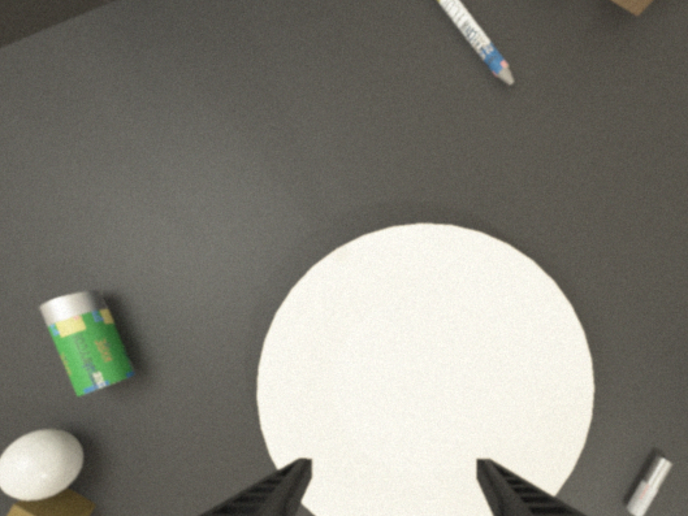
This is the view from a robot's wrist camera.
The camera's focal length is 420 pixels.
(1) Are my fingertips within 7 cm of the plate @ 423,385? (Y/N)
Solution: N
(2) Are my fingertips within 10 cm of the ball @ 39,464? (Y/N)
Solution: N
(3) Are my fingertips within 15 cm of the pen @ 474,33? (Y/N)
Solution: N
(4) Are my fingertips within 10 cm of the battery @ 649,485? (Y/N)
Solution: N
(5) Are my fingertips within 12 cm of the battery @ 87,341? (Y/N)
Solution: N
